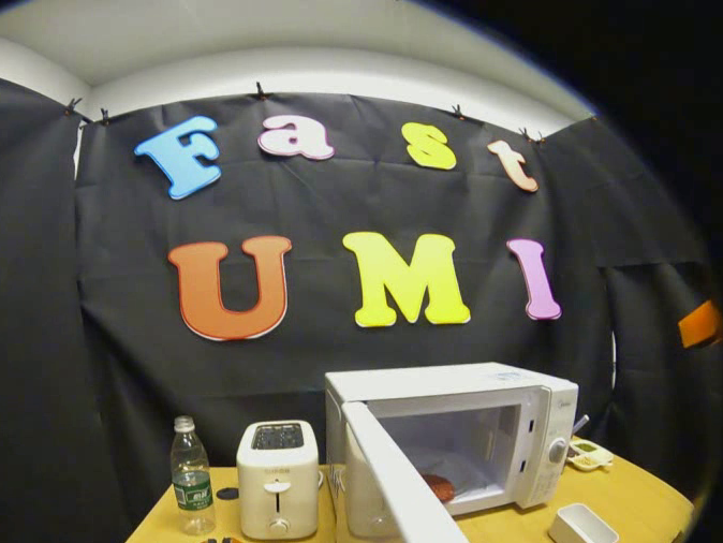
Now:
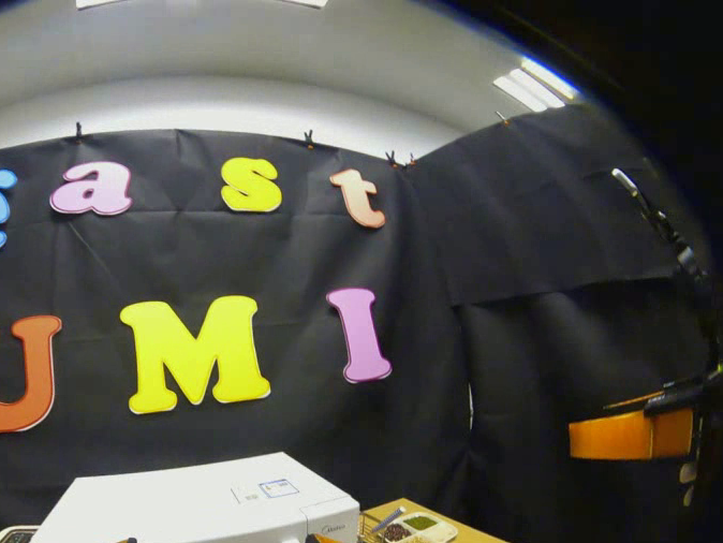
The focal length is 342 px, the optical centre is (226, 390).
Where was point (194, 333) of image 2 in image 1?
[407, 261]
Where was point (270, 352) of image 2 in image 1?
[469, 284]
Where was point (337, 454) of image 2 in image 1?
hidden
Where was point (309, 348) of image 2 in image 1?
[498, 285]
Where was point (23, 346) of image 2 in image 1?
[254, 261]
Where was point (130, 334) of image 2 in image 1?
[353, 257]
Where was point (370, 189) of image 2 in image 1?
[520, 159]
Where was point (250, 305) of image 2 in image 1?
[449, 243]
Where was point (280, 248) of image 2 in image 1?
[462, 200]
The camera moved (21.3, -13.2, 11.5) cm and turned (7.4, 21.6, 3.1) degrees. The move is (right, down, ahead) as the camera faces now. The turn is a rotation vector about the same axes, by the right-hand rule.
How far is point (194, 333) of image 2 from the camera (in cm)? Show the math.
Same point in image 1: (407, 261)
Lens distortion: too large to triangulate
Depth ≈ 79.8 cm
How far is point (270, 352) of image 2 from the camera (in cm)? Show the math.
Same point in image 1: (469, 284)
Lens distortion: too large to triangulate
Depth ≈ 83.8 cm
